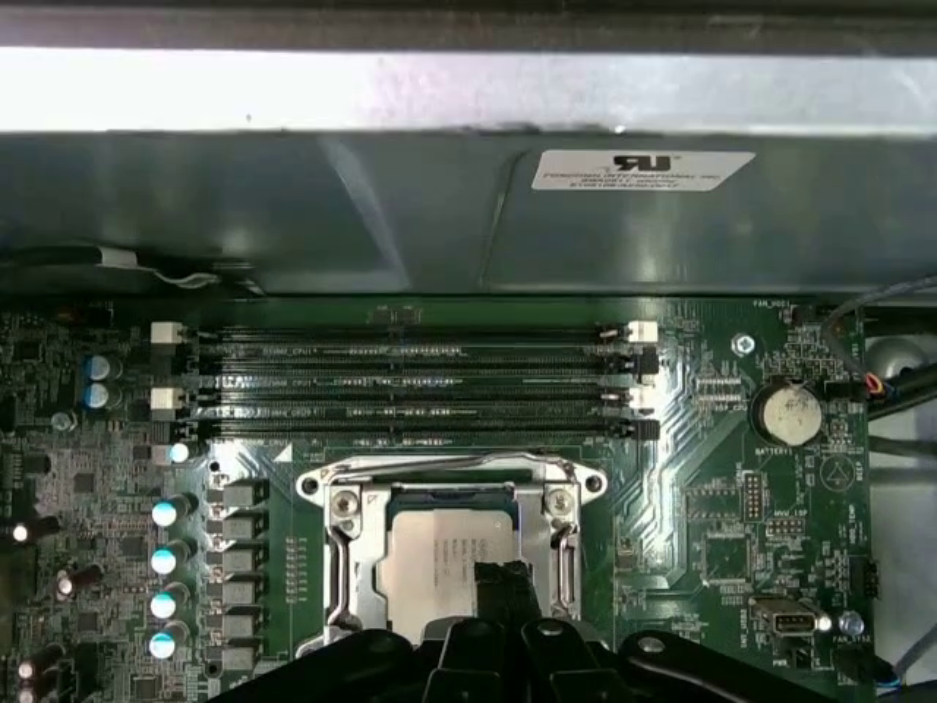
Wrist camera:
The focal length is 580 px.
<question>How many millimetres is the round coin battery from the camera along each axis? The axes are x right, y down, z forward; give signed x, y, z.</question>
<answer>(107, 19, 191)</answer>
